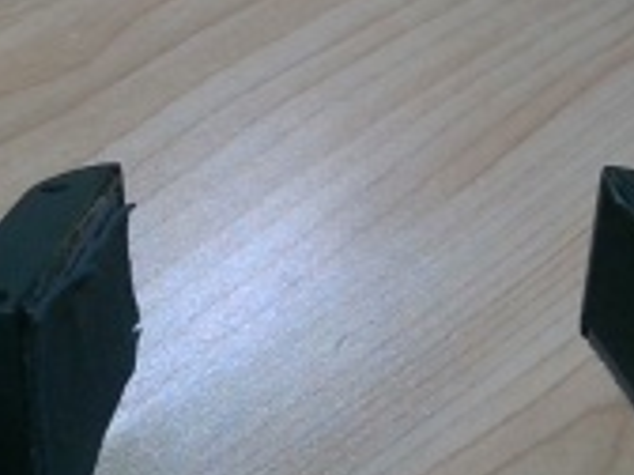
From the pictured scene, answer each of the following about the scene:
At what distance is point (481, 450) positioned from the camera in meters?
0.149

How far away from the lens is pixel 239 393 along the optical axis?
14.6 cm

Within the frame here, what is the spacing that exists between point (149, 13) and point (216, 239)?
0.194 ft

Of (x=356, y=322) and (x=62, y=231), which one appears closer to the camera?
(x=62, y=231)

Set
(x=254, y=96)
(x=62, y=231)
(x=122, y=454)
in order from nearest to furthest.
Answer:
(x=62, y=231) → (x=122, y=454) → (x=254, y=96)

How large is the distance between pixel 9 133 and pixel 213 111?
41mm

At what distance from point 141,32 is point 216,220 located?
50 millimetres

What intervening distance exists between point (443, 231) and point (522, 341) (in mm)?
27

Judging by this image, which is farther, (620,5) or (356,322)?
(620,5)

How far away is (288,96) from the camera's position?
0.180 metres

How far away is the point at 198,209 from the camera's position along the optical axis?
16.2 cm

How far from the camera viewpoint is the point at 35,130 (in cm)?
16.3

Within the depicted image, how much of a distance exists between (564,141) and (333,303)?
0.071 meters

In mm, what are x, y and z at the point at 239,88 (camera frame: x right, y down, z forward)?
(-17, -32, 178)

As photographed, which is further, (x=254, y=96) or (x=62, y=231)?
(x=254, y=96)

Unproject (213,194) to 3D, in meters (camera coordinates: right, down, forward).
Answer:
(-0.021, -0.009, 0.164)

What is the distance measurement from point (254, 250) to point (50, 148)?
45mm

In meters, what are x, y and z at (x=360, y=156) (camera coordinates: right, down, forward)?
(0.009, -0.017, 0.176)

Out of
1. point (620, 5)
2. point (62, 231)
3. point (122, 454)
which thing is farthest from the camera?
point (620, 5)

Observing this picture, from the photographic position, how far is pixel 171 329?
0.489 feet

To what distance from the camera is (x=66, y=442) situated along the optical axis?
0.083 meters

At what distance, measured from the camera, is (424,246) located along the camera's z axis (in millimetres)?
168

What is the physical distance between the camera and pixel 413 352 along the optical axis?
0.513 feet
